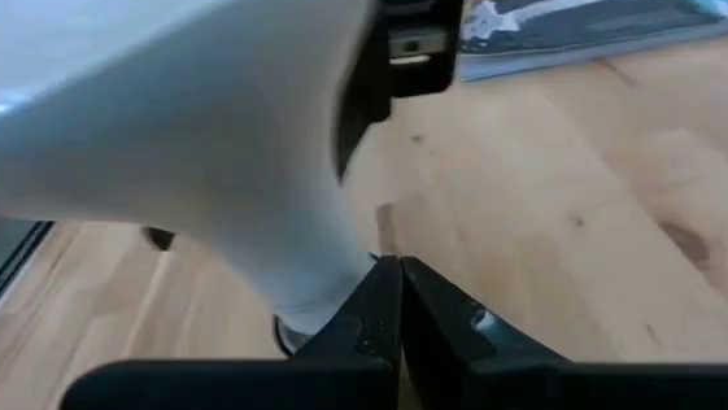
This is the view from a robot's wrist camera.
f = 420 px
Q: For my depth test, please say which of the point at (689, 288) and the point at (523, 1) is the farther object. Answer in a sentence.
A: The point at (523, 1), it's more distant.
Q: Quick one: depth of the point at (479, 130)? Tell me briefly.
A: Estimated at 0.286m.
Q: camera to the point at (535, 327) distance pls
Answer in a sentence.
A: The camera is 0.179m from the point at (535, 327).
